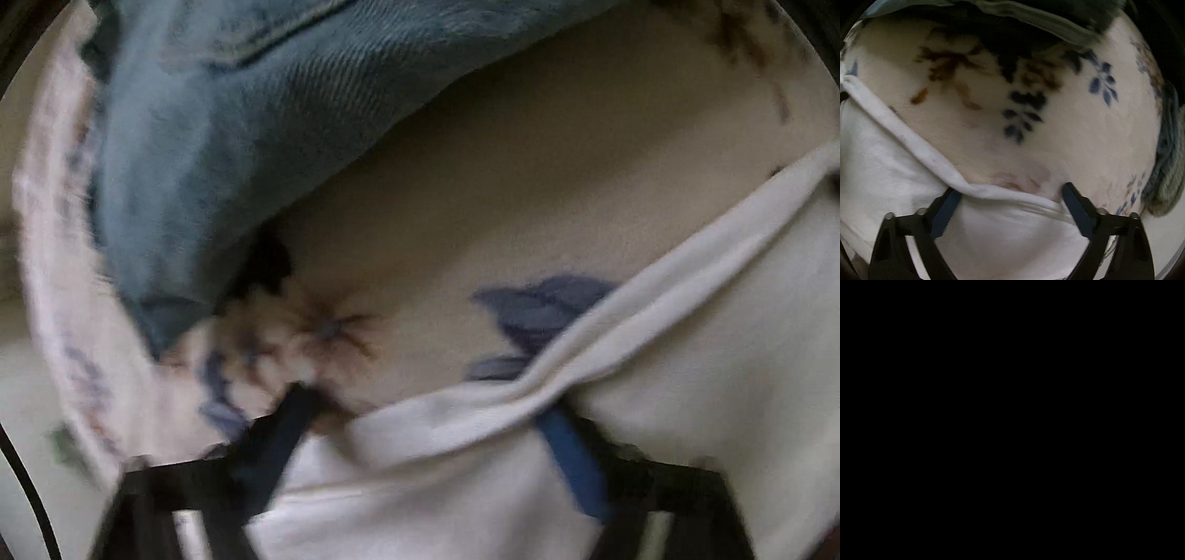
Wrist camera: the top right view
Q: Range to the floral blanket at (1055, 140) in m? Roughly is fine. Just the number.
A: 0.11
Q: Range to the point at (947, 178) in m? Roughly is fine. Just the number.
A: 0.09
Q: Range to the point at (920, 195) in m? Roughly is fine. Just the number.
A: 0.10
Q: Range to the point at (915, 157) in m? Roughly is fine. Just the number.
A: 0.09
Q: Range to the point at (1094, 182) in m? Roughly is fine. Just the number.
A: 0.13
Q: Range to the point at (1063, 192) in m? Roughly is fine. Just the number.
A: 0.12
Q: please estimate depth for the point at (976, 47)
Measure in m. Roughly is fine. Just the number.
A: 0.08
